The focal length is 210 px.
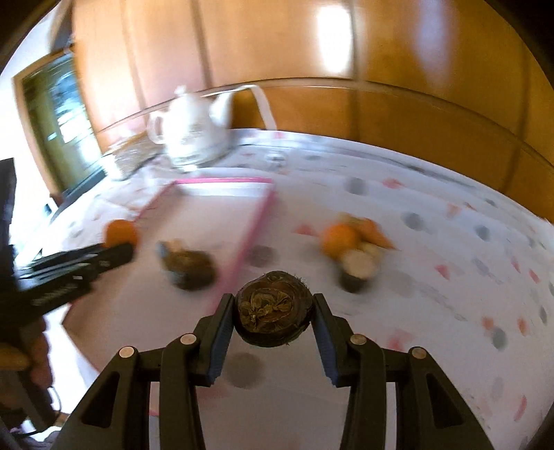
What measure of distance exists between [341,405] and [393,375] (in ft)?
0.31

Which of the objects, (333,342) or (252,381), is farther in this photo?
(252,381)

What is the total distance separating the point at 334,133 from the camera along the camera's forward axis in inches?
15.98

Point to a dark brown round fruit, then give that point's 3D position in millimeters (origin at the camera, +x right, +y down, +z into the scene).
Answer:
(274,313), at (1, 34, 96)

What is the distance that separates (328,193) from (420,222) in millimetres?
141

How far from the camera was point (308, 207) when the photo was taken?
279 millimetres

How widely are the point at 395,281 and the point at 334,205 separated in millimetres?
133

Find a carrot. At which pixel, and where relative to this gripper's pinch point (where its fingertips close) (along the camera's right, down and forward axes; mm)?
(377,234), offset (109, -44, 73)

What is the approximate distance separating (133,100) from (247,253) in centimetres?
87.5

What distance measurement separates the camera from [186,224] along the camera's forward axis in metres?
0.28

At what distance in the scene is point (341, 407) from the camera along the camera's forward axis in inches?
4.57

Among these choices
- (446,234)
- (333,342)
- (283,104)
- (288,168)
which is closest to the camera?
(333,342)

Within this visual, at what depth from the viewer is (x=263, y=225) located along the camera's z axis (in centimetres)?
26.3

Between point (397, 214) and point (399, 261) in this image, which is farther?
point (397, 214)

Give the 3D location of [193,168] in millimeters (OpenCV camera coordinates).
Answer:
(-173, -162, 428)

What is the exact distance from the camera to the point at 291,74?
1.143 ft

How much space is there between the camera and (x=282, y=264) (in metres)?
0.22

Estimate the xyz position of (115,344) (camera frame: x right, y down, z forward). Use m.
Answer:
(-0.163, 0.107, 0.158)

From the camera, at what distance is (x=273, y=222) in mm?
266
